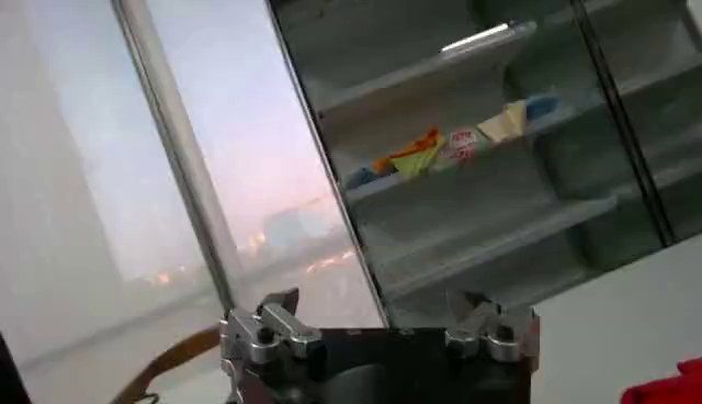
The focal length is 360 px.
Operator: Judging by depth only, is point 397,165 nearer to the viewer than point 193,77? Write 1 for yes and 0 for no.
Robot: 1
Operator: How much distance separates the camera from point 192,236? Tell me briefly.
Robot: Roughly 1.82 m from the viewpoint.
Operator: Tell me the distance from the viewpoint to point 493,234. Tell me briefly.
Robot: Close to 1.43 m.
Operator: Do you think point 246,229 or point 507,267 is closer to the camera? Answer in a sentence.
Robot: The nearer one is point 507,267.
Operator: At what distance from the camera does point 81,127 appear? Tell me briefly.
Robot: Close to 1.81 m.
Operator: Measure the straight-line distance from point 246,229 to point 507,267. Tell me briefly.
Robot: About 1.25 m, straight-line.
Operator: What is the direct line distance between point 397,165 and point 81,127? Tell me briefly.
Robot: About 1.64 m.
